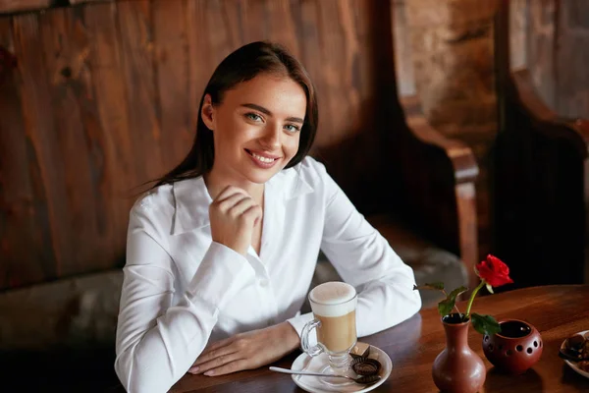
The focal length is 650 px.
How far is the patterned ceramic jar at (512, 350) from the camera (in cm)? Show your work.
Edge pixels: (482, 346), (543, 346)
Physical span across the view ≈ 10.0 cm
Span in the image = 543 - 482 = 61 px
Distance = focal length · physical span / span in the image = 650 · 10.0 / 61 = 106.6 cm
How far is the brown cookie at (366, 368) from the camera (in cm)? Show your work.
Edge pixels: (351, 368), (381, 364)
Physical span across the view ≈ 5.1 cm
Span in the image = √((381 - 351)² + (368 - 364)²) = 30 px
Distance = focal length · physical span / span in the image = 650 · 5.1 / 30 = 110.5 cm
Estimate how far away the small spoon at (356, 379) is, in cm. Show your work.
Edge pixels: (270, 370), (380, 379)
Physical span across the view ≈ 18.7 cm
Span in the image = √((380 - 270)² + (379 - 370)²) = 110 px
Distance = focal length · physical span / span in the image = 650 · 18.7 / 110 = 110.5 cm
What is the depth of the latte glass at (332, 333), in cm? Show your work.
Edge pixels: (347, 283), (331, 373)
Physical span across the view ≈ 16.0 cm
Span in the image = √((347 - 331)² + (373 - 283)²) = 91 px
Distance = focal length · physical span / span in the image = 650 · 16.0 / 91 = 114.3 cm
